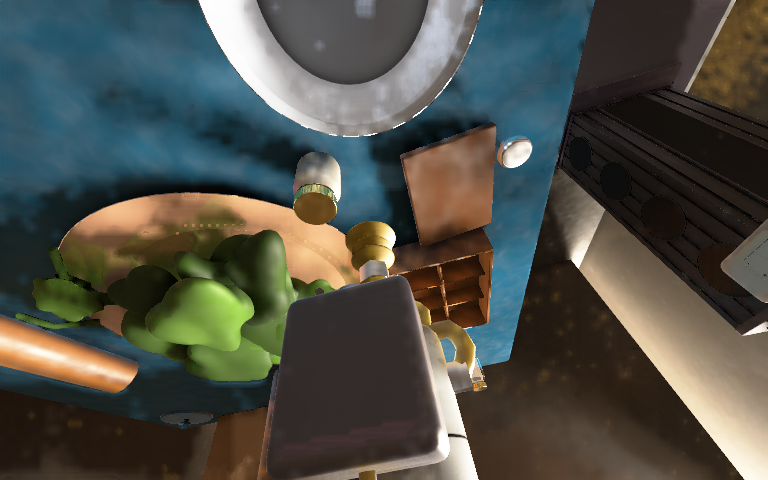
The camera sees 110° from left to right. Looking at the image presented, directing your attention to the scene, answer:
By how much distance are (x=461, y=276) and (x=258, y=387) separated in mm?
818

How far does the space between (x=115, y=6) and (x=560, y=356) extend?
1984mm

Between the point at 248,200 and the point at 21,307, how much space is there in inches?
20.95

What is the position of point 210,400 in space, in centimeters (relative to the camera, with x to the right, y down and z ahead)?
(-61.1, 56.5, 96.0)

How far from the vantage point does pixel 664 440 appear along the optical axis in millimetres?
1222

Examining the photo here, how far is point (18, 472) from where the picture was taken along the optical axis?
845mm

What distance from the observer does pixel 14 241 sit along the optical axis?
402 mm

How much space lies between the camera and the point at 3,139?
0.30m

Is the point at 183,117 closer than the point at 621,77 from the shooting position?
Yes

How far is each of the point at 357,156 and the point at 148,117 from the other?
239mm

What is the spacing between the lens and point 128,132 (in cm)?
31.6

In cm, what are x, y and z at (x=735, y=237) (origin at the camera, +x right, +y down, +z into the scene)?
(67.5, -0.5, 52.4)

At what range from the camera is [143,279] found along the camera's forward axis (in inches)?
15.99

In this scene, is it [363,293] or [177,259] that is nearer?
[363,293]

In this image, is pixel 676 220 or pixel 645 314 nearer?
pixel 676 220

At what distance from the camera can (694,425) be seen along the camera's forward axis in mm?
1230

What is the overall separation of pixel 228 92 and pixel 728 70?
1.48 metres

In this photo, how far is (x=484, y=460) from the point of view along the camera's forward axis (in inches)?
52.12

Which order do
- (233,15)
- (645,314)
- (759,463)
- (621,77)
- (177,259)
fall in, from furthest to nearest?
1. (645,314)
2. (759,463)
3. (621,77)
4. (177,259)
5. (233,15)

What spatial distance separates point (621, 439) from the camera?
4.125 ft

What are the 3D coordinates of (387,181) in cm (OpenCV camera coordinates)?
(0.5, -8.7, 40.5)

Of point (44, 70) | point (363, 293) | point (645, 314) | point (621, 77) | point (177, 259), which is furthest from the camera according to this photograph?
point (645, 314)

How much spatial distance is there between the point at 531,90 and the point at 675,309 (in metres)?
1.64
